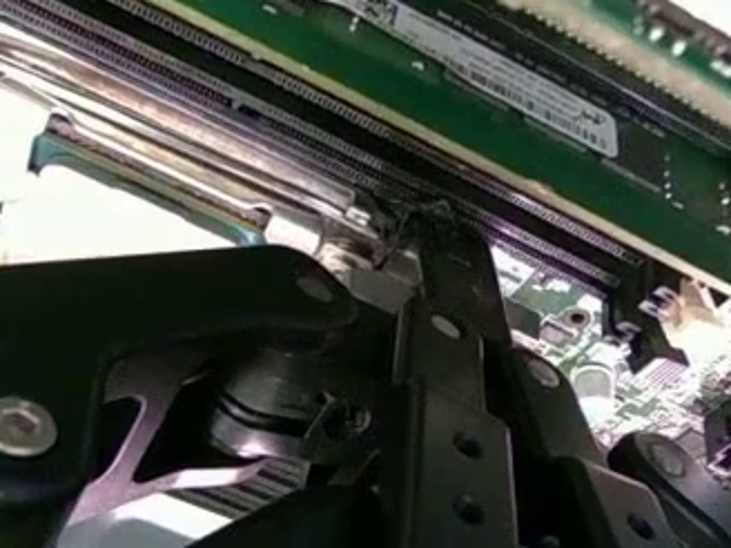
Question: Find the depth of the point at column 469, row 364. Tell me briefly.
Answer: The distance between the lens and the point at column 469, row 364 is 11.5 centimeters.

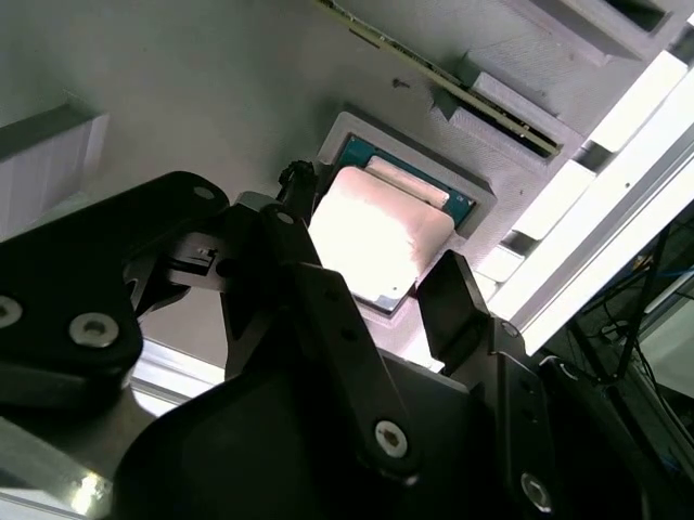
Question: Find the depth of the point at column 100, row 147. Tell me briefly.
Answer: The distance between the lens and the point at column 100, row 147 is 14.7 centimeters.

